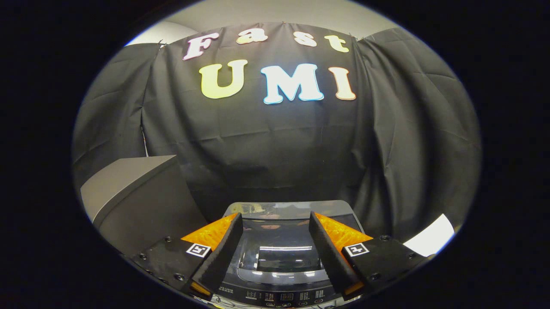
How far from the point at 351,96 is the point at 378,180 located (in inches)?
26.40

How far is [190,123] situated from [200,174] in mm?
407

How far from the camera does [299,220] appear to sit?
0.320m

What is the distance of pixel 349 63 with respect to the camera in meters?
0.692

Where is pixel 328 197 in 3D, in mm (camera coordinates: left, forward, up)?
(-368, 974, -315)

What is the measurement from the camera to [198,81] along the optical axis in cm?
68.6

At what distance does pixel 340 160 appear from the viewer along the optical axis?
35.23 inches

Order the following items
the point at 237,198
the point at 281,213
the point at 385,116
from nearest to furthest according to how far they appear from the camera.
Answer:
the point at 281,213 < the point at 385,116 < the point at 237,198

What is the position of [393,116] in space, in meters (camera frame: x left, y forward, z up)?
(-0.707, 0.607, 0.314)

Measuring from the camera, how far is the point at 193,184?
87.8cm

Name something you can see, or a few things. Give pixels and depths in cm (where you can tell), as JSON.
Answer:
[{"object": "grey box", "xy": [137, 201]}, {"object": "small washing machine", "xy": [284, 253]}, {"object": "black cloth wall", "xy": [275, 149], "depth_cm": 84.6}, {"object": "control panel", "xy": [285, 296]}]

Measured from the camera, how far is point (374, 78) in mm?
662

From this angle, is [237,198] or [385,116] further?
[237,198]

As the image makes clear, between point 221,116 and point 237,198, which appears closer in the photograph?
point 221,116

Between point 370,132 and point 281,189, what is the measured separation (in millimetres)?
740

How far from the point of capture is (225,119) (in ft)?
2.588

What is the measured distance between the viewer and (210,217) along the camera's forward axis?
97.9 centimetres

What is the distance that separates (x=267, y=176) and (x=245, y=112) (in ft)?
1.579
